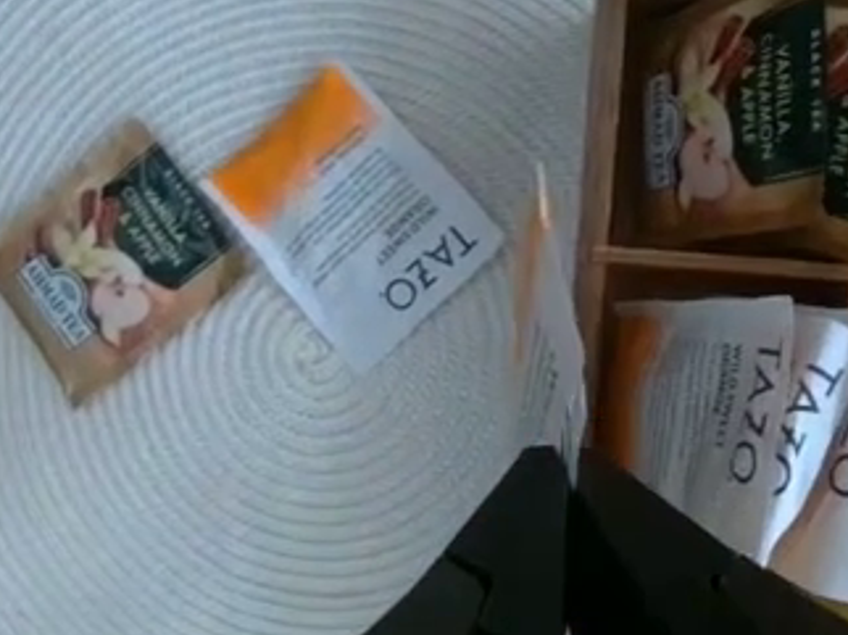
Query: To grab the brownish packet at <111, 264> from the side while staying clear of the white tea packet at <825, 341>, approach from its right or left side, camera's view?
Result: left
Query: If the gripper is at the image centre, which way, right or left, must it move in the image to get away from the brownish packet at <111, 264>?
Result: right
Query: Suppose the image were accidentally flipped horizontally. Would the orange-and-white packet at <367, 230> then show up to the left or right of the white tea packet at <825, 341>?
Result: right
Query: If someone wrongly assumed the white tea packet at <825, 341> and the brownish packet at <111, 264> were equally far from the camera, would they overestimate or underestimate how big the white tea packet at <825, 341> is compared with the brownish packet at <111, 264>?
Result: overestimate
